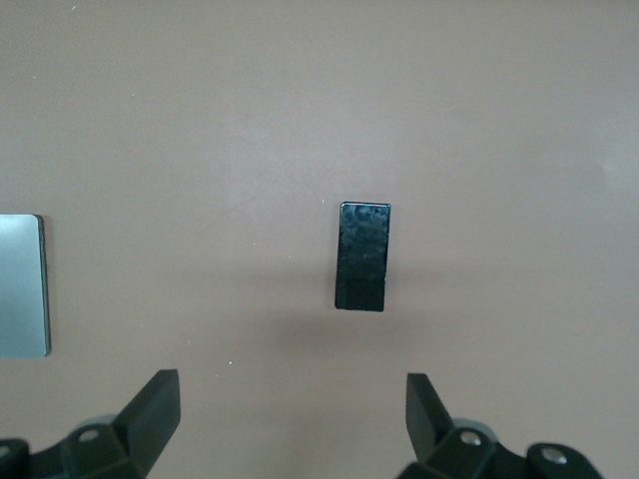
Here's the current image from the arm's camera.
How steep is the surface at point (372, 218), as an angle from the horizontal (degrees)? 1
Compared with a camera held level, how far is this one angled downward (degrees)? 86
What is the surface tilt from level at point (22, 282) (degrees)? 1
